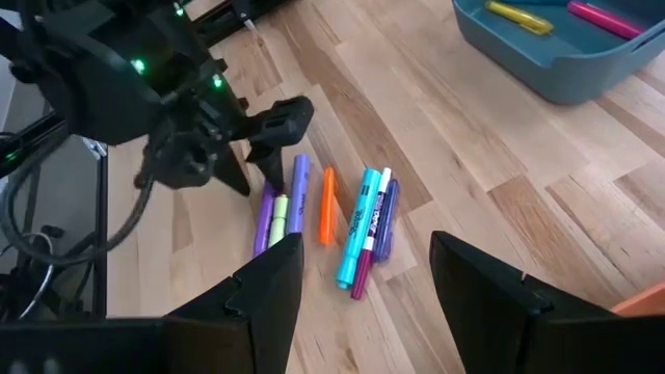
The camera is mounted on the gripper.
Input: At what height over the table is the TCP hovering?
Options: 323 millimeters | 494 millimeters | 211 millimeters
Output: 211 millimeters
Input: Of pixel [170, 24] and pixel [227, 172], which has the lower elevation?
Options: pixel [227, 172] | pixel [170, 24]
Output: pixel [227, 172]
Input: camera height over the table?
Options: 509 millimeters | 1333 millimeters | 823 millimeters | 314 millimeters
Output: 314 millimeters
